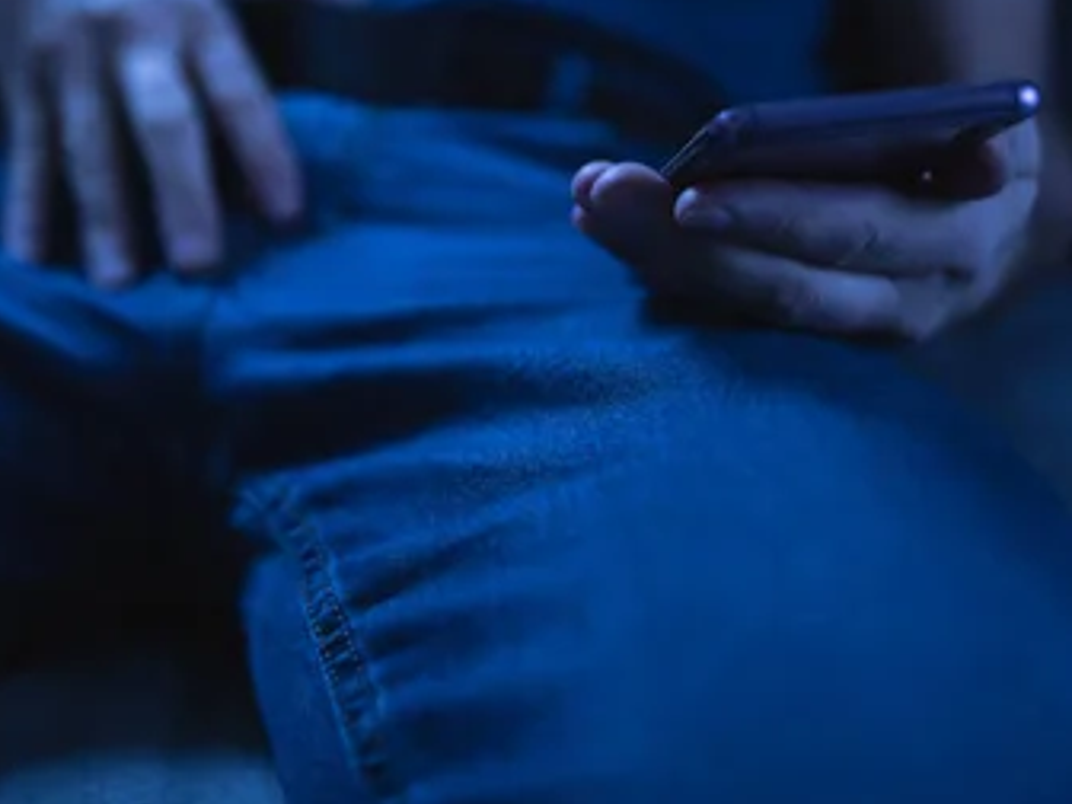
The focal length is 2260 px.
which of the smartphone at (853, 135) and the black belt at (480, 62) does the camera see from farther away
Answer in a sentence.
When the smartphone at (853, 135) and the black belt at (480, 62) are compared by camera distance, the farther is the black belt.
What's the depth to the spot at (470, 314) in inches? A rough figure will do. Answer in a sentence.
Along the camera's viewing axis, the spot at (470, 314) is 32 inches out.
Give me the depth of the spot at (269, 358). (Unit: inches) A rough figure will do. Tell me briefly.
The depth of the spot at (269, 358) is 32 inches.
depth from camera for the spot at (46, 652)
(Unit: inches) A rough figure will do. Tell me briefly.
The depth at the spot at (46, 652) is 33 inches.
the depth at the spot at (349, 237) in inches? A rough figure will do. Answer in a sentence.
Relative to the camera, the spot at (349, 237) sits at a depth of 35 inches.
